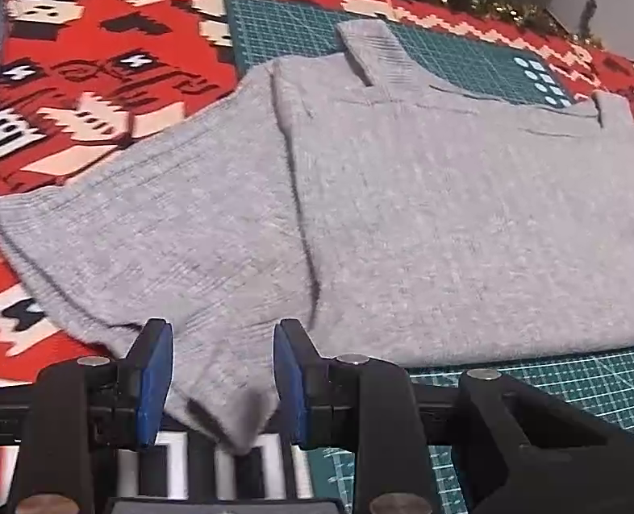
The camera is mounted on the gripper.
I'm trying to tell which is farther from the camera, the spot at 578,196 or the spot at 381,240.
spot at 578,196
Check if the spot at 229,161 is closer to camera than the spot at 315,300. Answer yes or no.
No.
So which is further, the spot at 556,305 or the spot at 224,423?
spot at 556,305
